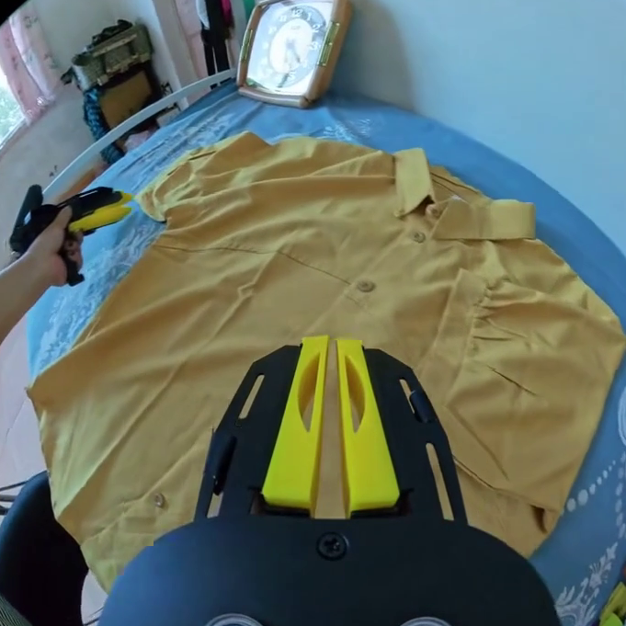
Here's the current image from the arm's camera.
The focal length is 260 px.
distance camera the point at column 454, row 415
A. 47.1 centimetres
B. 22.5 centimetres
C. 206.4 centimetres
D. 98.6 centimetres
B

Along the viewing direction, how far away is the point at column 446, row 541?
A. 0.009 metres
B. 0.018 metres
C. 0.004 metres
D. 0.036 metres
D

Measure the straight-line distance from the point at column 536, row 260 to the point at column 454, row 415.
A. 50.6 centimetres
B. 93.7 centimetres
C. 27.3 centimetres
C

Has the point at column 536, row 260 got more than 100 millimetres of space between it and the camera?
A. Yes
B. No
A

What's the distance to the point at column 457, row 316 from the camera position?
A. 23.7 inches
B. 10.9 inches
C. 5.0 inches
B

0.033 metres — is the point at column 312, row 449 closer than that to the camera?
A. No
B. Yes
A

